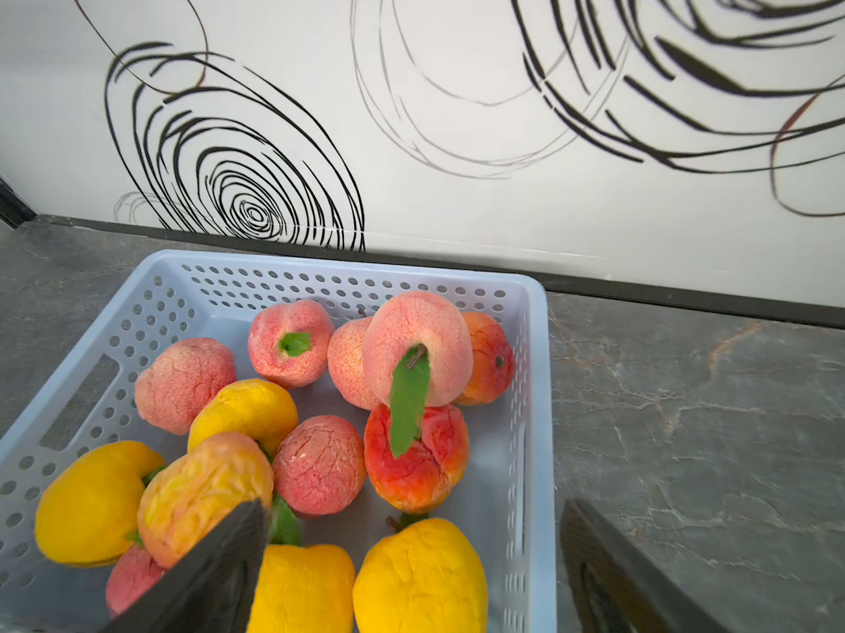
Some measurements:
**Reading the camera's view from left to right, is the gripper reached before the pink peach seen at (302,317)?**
no

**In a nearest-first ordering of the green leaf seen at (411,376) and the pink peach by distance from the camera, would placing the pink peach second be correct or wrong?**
correct

